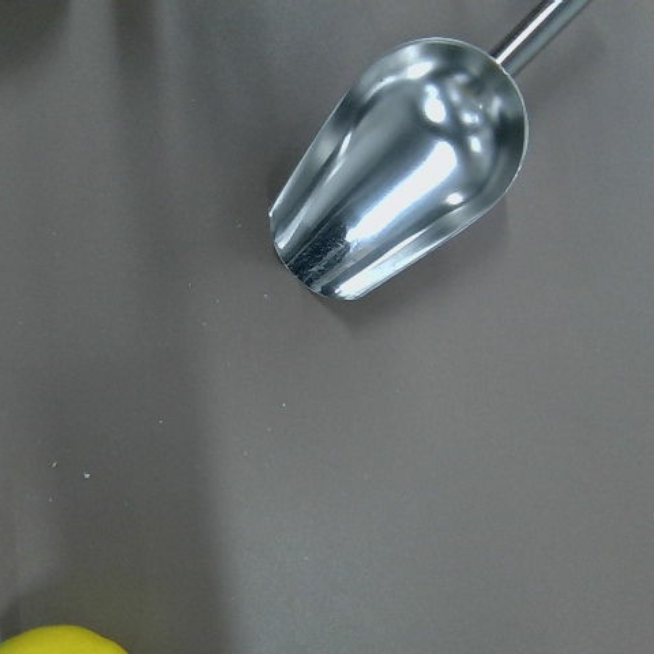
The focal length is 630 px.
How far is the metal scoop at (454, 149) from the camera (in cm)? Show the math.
True span ~ 9.6 cm
Endpoints: (367, 72), (504, 194)
Apparent span = sqrt((504 - 367)**2 + (194 - 72)**2) = 183 px
Depth = focal length * true span / apparent span = 630 * 9.6 / 183 = 33.0 cm
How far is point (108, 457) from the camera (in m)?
0.359
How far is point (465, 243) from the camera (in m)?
0.362
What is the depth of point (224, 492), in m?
0.358
